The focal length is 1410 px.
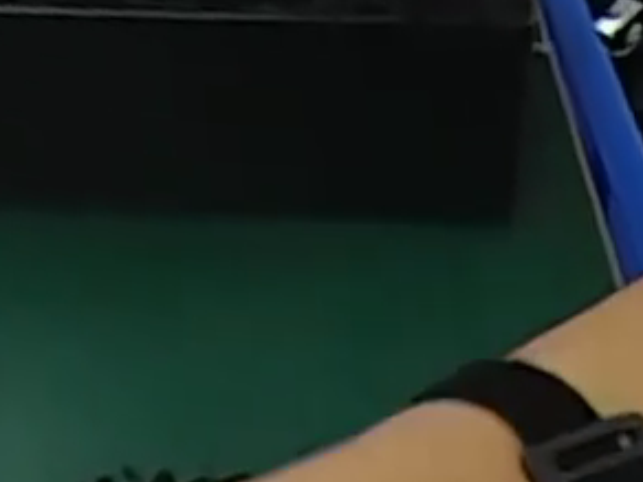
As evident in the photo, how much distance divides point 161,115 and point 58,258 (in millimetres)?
84

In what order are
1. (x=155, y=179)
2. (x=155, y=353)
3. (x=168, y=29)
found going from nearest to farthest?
1. (x=168, y=29)
2. (x=155, y=179)
3. (x=155, y=353)

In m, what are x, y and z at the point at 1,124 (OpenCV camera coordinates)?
(-0.110, -0.040, 0.479)

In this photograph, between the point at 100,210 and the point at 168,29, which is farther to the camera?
the point at 100,210

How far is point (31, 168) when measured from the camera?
0.493 metres

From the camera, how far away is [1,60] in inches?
18.12

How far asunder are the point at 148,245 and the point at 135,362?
0.073 metres

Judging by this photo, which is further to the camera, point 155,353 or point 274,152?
point 155,353

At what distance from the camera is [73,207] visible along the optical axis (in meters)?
0.505

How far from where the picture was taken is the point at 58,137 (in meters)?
0.485

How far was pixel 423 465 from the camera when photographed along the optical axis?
0.300 metres

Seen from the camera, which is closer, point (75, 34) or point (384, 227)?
point (75, 34)

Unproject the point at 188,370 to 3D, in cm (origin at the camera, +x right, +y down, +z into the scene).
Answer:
(-5.5, 5.3, 57.9)

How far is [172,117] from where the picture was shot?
1.567 ft

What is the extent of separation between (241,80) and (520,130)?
4.09 inches

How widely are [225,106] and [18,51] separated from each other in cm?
7.1

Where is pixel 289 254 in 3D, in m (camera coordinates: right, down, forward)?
(-0.012, 0.005, 0.524)

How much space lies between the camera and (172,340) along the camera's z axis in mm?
566

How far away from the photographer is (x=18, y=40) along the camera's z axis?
0.453m

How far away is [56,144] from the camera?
0.486 m

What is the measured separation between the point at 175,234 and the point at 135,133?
4.9 centimetres

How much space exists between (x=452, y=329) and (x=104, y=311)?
0.447ft

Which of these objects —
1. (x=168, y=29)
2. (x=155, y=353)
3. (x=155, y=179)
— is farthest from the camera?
(x=155, y=353)
